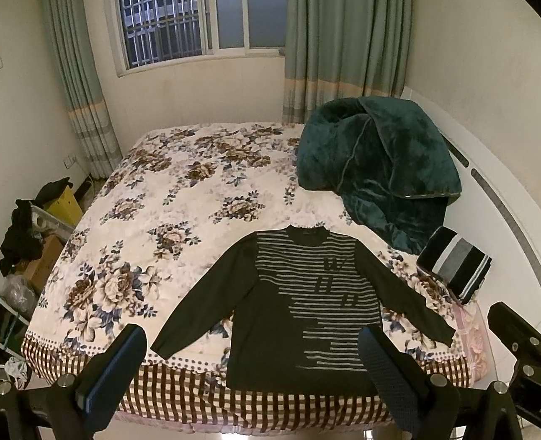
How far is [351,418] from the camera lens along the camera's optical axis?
19.81 inches

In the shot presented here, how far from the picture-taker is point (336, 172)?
1.07 meters

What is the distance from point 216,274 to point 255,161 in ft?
2.23

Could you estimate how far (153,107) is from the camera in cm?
174.2

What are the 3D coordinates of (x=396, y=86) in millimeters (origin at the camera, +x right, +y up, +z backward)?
(876, 941, -1451)

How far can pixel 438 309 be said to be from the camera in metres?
0.72

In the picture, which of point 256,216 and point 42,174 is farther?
point 42,174

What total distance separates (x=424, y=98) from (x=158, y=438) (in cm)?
217.1

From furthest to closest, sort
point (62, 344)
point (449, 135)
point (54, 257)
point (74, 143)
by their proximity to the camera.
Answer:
point (74, 143) → point (54, 257) → point (449, 135) → point (62, 344)

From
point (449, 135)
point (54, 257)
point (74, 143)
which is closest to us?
point (449, 135)

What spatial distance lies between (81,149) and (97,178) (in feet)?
1.10

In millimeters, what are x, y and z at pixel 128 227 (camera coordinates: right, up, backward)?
(-583, -17, -947)

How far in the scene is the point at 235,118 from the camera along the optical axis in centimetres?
182.3

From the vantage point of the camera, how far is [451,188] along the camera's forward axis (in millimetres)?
918

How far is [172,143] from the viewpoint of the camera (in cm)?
144.8

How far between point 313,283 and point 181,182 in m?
0.78

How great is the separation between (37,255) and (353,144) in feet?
6.16

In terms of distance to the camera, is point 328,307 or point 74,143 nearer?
point 328,307

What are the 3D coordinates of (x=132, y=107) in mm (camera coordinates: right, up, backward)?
(-1079, 953, -1725)

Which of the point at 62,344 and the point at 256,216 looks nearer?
the point at 62,344

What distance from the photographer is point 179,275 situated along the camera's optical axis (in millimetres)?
797

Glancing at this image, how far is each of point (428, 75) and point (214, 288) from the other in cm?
161.6

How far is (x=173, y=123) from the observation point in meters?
1.85
